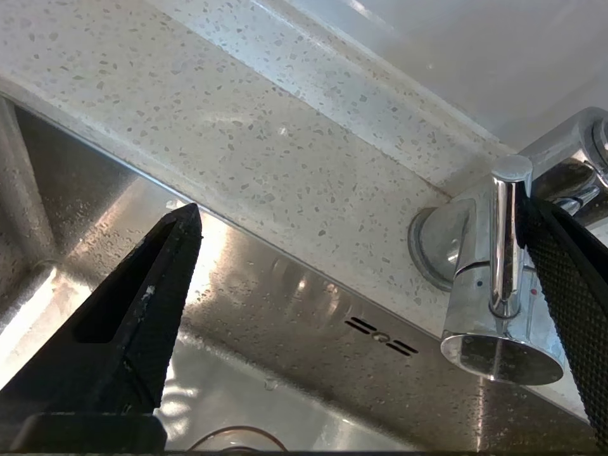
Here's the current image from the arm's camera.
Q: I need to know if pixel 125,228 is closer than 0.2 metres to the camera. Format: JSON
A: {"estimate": false}
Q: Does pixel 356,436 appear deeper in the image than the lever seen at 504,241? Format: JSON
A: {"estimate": true}
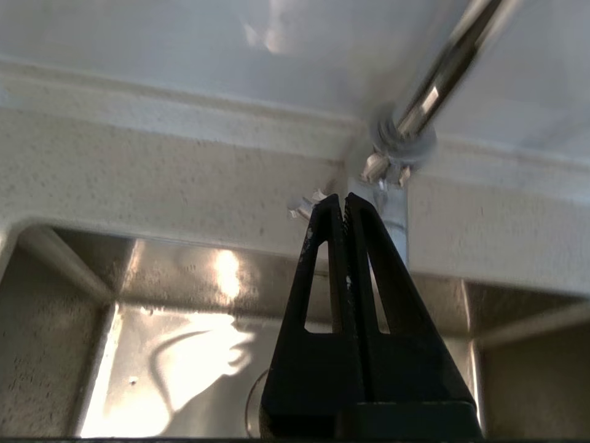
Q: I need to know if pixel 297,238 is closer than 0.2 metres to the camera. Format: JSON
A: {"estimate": false}
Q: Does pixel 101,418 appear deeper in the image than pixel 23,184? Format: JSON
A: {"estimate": true}
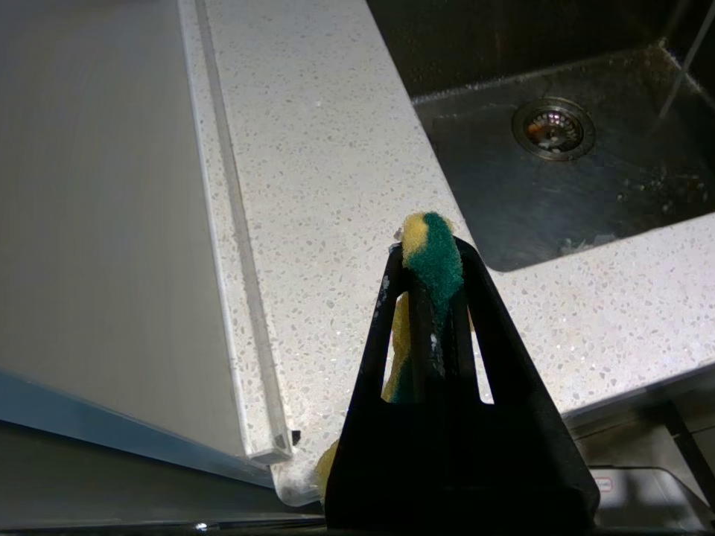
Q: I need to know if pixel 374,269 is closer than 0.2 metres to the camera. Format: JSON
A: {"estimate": false}
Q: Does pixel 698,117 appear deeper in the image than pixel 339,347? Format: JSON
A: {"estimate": true}
